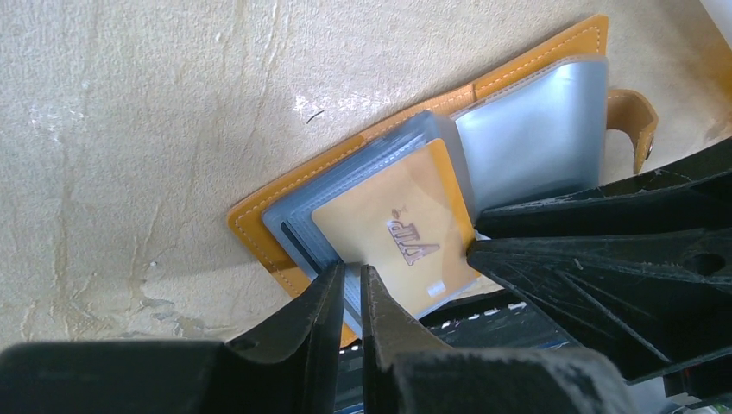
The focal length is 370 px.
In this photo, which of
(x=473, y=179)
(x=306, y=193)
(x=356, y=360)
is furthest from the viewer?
(x=356, y=360)

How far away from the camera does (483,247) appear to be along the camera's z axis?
0.159m

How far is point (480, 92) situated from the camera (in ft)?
0.456

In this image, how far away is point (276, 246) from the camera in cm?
14.2

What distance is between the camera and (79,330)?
0.137 metres

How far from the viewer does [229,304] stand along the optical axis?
6.20 inches

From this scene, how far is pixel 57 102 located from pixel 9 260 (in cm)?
5.6

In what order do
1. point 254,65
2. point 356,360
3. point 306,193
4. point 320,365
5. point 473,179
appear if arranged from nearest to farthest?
point 320,365, point 254,65, point 306,193, point 473,179, point 356,360

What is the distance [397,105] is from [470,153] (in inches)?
1.38

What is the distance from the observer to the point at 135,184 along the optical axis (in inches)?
4.56

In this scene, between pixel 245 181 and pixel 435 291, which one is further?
pixel 435 291

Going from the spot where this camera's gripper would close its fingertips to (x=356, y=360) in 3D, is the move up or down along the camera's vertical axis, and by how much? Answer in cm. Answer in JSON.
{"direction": "down", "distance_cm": 6.1}

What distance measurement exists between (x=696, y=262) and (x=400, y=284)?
0.101m

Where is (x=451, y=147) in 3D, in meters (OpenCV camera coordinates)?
(0.029, -0.023, 0.137)

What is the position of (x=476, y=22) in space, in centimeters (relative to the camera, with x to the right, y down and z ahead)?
(3.7, -6.5, 12.8)

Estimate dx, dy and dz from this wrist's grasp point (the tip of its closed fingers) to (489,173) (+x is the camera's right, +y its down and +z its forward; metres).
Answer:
(0.057, -0.039, 0.006)

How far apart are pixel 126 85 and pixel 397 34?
0.082 metres

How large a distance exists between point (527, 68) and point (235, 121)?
0.107 meters

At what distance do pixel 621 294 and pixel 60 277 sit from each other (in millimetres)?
198

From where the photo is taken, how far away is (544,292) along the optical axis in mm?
155

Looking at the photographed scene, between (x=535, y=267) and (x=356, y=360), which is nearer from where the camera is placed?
(x=535, y=267)

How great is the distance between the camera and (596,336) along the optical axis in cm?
15.1

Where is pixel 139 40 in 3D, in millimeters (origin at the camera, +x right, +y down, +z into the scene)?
(-61, -44, 96)

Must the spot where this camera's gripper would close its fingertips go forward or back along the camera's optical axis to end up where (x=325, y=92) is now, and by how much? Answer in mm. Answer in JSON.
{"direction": "back", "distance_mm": 26}

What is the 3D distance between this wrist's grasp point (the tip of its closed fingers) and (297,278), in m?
0.023

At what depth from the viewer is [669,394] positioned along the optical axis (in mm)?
140

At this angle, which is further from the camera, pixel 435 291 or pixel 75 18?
pixel 435 291
